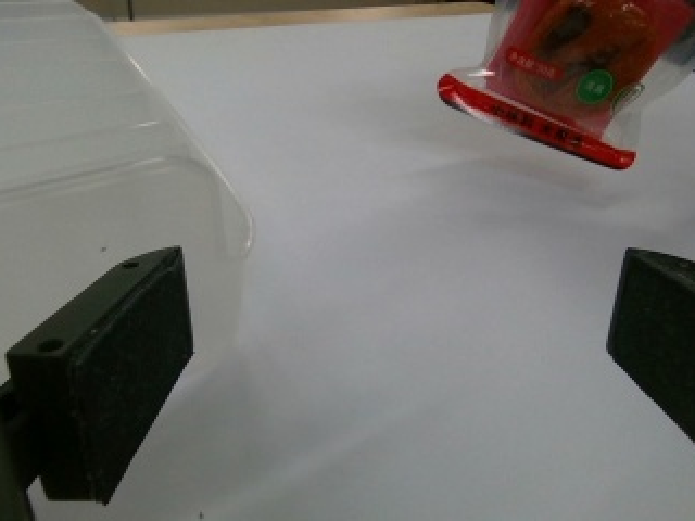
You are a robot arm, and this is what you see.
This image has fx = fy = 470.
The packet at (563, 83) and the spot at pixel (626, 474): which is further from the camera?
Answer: packet at (563, 83)
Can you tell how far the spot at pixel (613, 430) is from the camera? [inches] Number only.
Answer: 6.5
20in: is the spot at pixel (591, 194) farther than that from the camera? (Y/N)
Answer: N.
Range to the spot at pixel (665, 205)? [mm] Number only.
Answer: 277
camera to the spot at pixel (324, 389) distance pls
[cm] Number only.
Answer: 16.4
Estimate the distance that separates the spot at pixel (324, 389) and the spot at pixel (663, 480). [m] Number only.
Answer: 0.117
